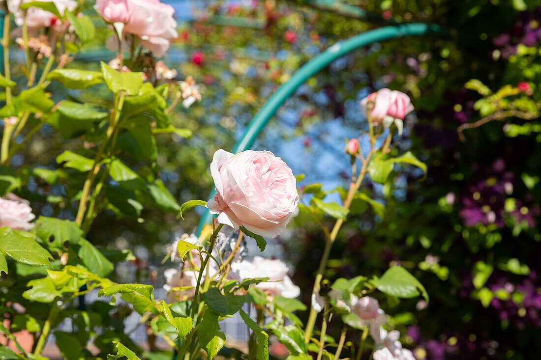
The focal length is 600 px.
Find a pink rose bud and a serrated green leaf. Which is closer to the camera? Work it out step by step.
Pink rose bud: at (253, 191), depth: about 47.5 cm
Serrated green leaf: at (75, 78), depth: about 62.6 cm
Comparison: 47.5 < 62.6
Answer: pink rose bud
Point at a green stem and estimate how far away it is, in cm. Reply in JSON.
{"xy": [330, 244], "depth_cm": 70.0}
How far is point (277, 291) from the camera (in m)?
0.684
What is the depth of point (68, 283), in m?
0.589
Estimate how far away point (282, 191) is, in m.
0.493
